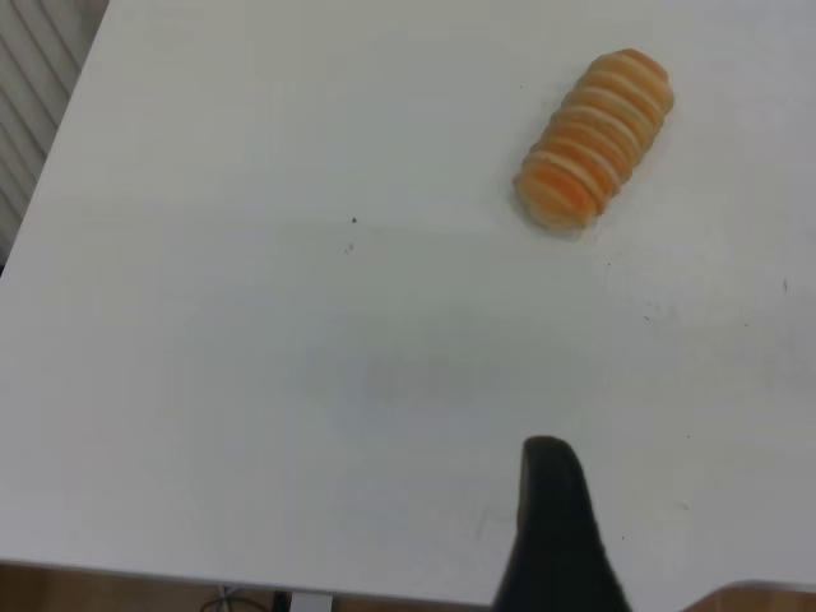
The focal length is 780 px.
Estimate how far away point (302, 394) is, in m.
0.45
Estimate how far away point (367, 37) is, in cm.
58.2
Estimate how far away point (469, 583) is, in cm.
8.6
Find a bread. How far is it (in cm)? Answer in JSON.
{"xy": [607, 121], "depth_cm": 49.8}
